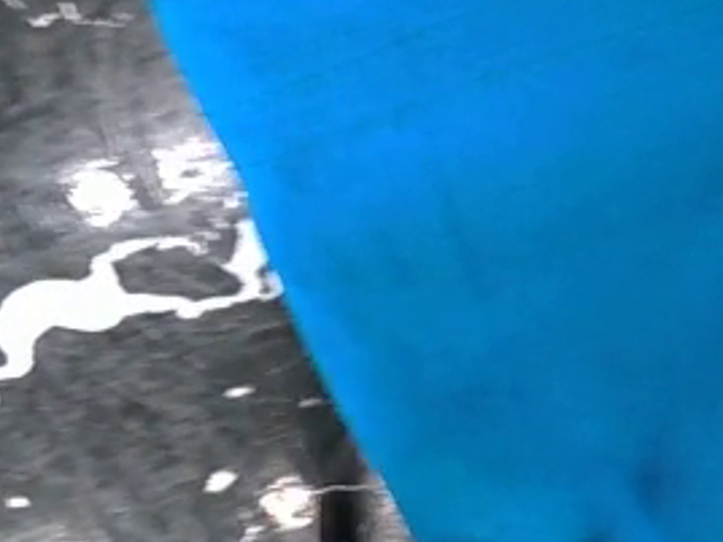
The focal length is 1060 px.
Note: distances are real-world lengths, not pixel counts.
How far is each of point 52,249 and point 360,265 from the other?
0.037 m

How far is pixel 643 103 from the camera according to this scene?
11.1cm

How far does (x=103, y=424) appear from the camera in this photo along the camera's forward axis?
0.142 metres

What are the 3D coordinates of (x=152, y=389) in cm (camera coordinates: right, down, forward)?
(-2.7, 1.6, 13.9)

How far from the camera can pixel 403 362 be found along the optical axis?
0.427 feet

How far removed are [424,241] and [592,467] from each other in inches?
1.54

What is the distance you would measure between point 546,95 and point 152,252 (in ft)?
0.165

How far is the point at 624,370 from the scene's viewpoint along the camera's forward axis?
0.126 meters

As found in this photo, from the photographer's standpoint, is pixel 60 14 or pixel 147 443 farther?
pixel 147 443

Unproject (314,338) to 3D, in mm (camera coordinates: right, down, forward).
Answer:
(-6, 9, 131)

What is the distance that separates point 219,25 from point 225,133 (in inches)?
0.45

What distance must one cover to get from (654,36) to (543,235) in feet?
0.079

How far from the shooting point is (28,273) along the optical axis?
13.4 cm

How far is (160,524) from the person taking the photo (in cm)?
14.9

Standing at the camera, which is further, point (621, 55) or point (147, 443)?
point (147, 443)

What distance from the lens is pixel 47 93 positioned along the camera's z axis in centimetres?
12.3

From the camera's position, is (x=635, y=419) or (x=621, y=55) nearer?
(x=621, y=55)

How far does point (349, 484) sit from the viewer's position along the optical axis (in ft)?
0.466

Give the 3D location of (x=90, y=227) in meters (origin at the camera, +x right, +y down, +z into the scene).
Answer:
(-0.032, -0.005, 0.130)

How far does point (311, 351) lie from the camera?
0.132 meters
